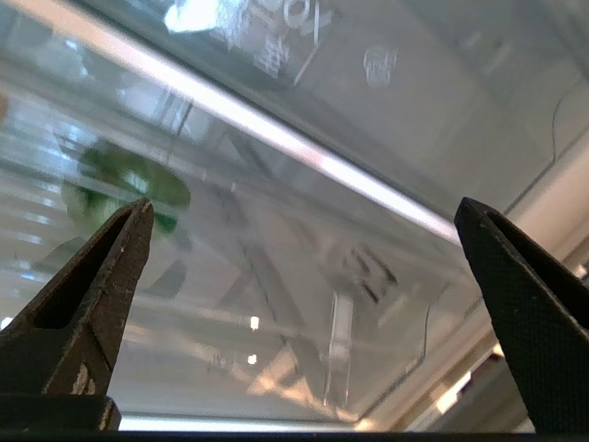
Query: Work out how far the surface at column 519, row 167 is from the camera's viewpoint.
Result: 23.8 cm
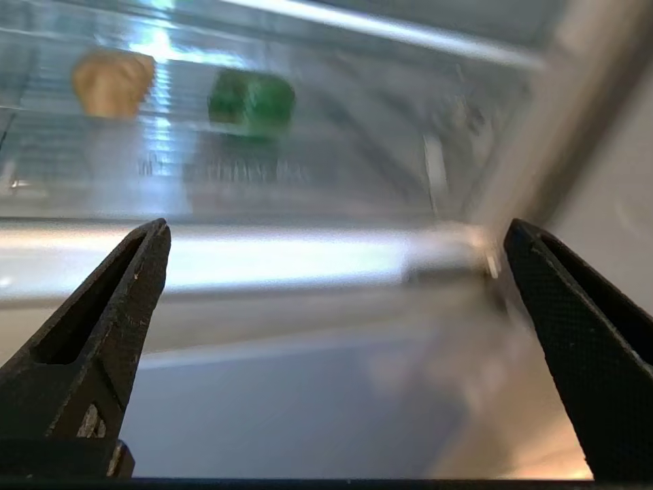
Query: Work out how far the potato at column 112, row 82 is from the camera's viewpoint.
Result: 25.4 cm
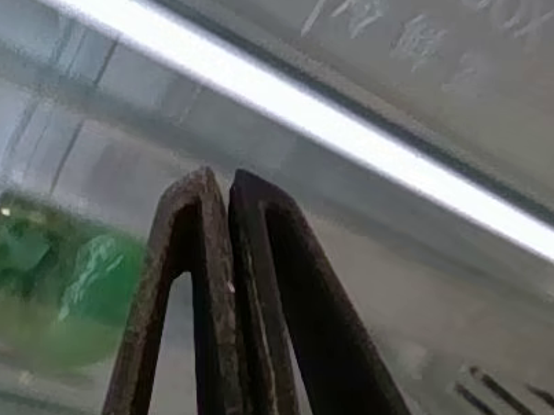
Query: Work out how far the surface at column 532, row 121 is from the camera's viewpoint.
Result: 24.1 cm
